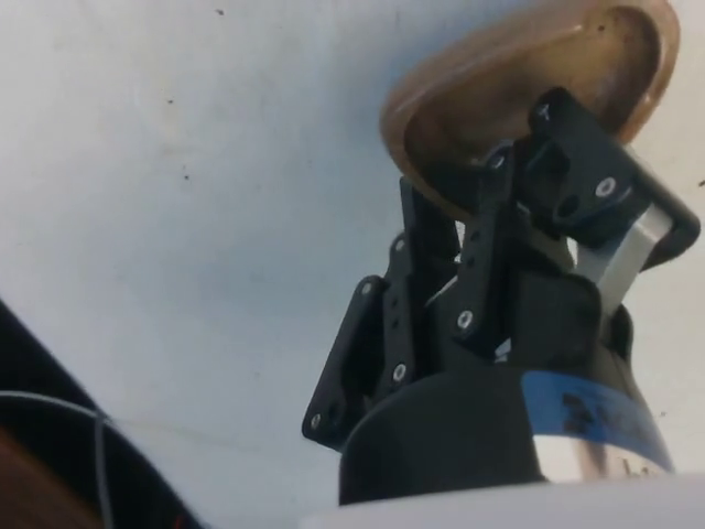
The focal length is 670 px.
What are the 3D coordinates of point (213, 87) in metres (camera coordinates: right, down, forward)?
(-0.061, -0.081, 0.291)

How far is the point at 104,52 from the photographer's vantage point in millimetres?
286

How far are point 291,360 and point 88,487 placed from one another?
520 mm

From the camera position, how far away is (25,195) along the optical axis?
1.192 feet

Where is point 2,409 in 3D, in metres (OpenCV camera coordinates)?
(-0.366, 0.138, 0.701)

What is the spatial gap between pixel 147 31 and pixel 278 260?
0.141m

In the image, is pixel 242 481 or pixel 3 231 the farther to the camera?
pixel 242 481

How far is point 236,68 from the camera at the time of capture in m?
0.282

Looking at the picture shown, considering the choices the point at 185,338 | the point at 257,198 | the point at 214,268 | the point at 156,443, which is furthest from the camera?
the point at 156,443

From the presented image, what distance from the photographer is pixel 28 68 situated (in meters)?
0.298

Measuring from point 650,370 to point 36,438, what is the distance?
652mm

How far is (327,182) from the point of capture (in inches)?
12.73

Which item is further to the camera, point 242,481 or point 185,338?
point 242,481

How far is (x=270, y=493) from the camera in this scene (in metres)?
0.643

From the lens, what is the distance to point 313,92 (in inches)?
11.21

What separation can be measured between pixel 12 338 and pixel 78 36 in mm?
290

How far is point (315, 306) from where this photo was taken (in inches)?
15.85

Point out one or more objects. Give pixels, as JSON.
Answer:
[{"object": "cup", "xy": [519, 78]}]
